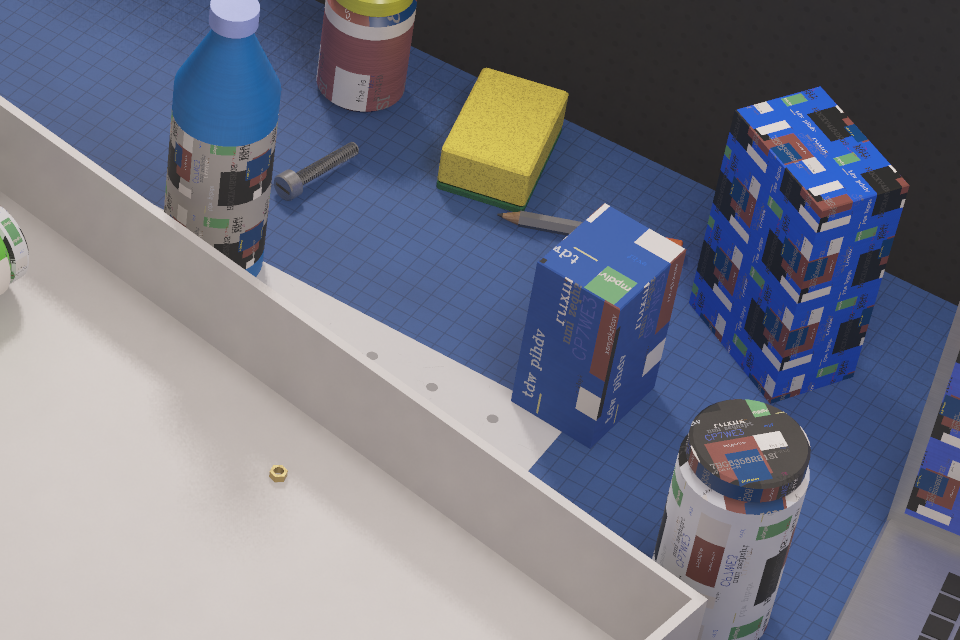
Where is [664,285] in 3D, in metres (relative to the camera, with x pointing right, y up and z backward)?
(0.112, 0.021, -1.929)

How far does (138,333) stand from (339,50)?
267 mm

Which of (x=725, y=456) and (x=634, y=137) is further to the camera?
(x=634, y=137)

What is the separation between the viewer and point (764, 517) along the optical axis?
1772 millimetres

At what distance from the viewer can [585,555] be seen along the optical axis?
183.5 cm

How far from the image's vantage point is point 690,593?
1.791 meters

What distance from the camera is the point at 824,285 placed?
1.955m

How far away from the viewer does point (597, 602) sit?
184.9 centimetres

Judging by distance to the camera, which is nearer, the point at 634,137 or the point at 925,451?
the point at 925,451

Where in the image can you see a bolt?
(295,181)

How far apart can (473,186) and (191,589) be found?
399 mm

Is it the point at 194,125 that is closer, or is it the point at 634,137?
the point at 194,125

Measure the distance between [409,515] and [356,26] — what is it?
14.86 inches

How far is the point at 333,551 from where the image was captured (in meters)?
1.876

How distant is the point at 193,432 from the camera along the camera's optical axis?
193.1 cm

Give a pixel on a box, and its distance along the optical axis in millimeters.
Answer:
(796, 243), 1936 millimeters

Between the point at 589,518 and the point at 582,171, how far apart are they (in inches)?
15.58

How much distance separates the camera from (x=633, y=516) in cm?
193.1

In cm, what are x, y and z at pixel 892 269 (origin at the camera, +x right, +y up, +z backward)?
(29.2, 3.6, -225.0)
